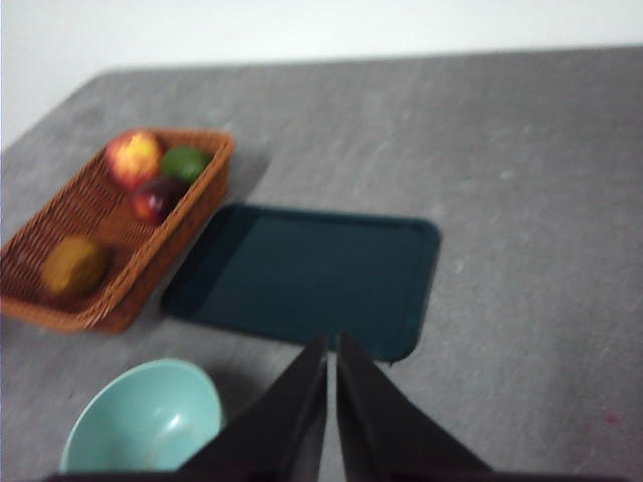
Distance and direction, both horizontal and vertical, from the gripper's aim to the teal bowl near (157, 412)? No need to be exact.

14 cm to the left; 20 cm down

right of the claw: the dark tray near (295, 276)?

No

How far does the hand need to go straight ahead to be even with the dark tray? No need to be exact.

31 cm

